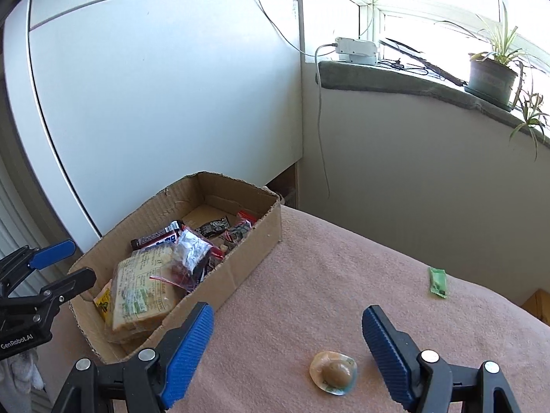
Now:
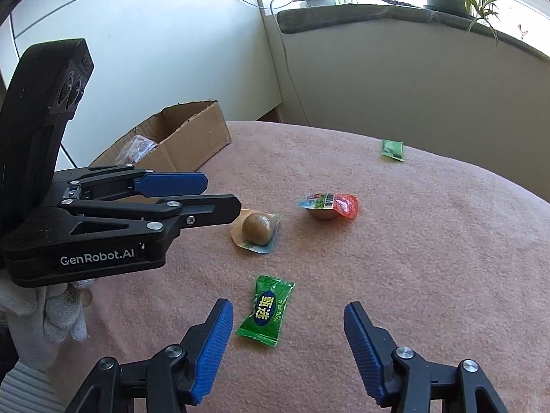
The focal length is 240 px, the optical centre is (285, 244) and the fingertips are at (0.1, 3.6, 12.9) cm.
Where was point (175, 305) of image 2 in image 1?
out of view
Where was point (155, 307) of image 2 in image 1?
out of view
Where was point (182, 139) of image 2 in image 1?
[245, 249]
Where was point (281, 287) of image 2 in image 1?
out of view
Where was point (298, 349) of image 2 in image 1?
out of view
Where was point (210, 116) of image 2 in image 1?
[272, 218]
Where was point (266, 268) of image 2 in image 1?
[344, 406]
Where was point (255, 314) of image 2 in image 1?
out of view
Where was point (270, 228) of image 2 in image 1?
[350, 375]
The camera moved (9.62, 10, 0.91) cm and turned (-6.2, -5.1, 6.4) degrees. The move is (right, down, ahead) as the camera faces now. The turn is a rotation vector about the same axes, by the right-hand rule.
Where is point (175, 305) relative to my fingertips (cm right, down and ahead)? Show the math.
Same point in image 1: out of view, so can't triangulate
Depth by eye ≈ 16.2 cm
Right of the camera ≈ -8.3 cm
Down from the camera ≈ 4.6 cm
From the fingertips = (right, down, depth) − fingertips = (-8.3, 4.6, 16.2) − (0.1, 3.6, 12.9) = (-8.4, 1.0, 3.3) cm
Between the fingers? no
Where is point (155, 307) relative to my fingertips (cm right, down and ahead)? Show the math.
Same point in image 1: out of view, so can't triangulate
Depth by eye ≈ 16.2 cm
Right of the camera ≈ -10.1 cm
Down from the camera ≈ 4.9 cm
From the fingertips = (right, down, depth) − fingertips = (-10.1, 4.9, 16.2) − (0.1, 3.6, 12.9) = (-10.2, 1.3, 3.3) cm
Between the fingers? no
